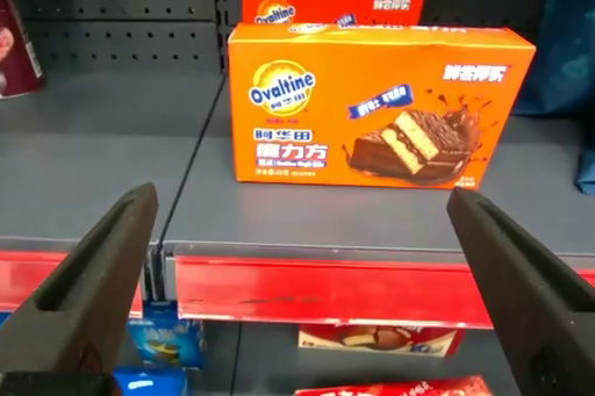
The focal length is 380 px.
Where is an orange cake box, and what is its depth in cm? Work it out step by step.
Location: (371, 105)
Edge pixels: (232, 101), (509, 110)
Span in the image = √((509 − 232)² + (110 − 101)²) = 277 px
Real span ≈ 18.0 cm
Distance = focal length × real span ÷ span in the image = 380 × 18.0 ÷ 277 = 24.7 cm
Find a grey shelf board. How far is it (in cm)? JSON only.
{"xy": [281, 367], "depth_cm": 61.3}
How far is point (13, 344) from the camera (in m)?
0.066
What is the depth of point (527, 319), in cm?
8.4
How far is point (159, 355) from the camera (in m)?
0.584
